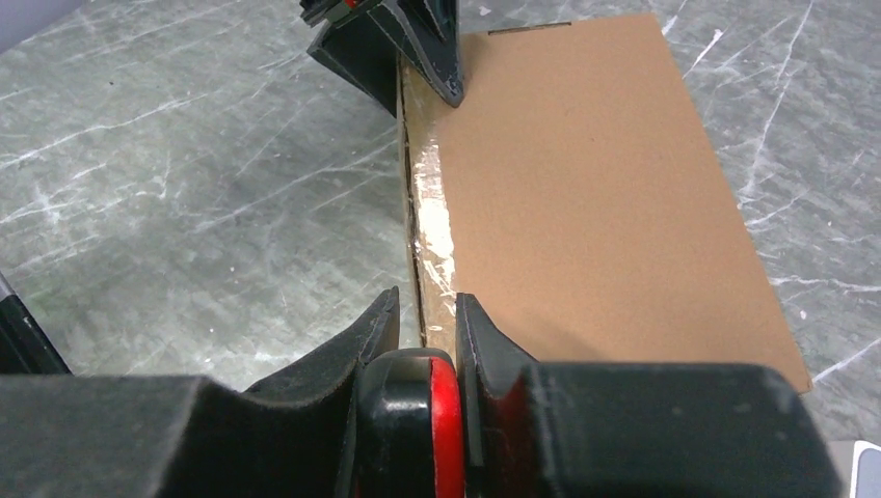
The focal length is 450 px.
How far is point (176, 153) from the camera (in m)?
0.367
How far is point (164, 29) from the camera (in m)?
0.429
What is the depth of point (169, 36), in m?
0.424
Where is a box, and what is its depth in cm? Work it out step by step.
Position in the image: (577, 222)
Endpoints: (411, 235), (734, 201)
Apparent size = √((734 − 411)² + (235 − 201)²) = 325 px
Physical size ≈ 18.4 cm
Depth = focal length × physical size / apparent size = 450 × 18.4 / 325 = 25.5 cm
